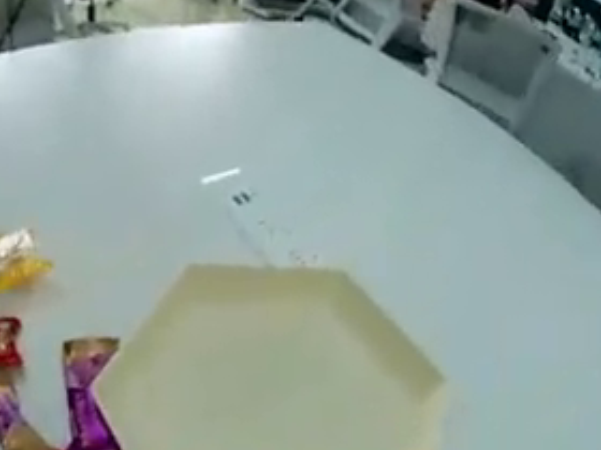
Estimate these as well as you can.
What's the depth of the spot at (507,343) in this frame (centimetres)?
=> It's 37.2 cm away.
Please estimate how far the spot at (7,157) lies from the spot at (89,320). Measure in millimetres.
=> Best guess: 226 mm.
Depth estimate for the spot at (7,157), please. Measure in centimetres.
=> It's 38.1 cm away.
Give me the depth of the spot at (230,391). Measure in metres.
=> 0.265 m from the camera.
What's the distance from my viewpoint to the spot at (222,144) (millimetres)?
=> The camera is 481 mm from the spot at (222,144).
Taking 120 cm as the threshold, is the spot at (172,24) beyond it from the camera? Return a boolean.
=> true
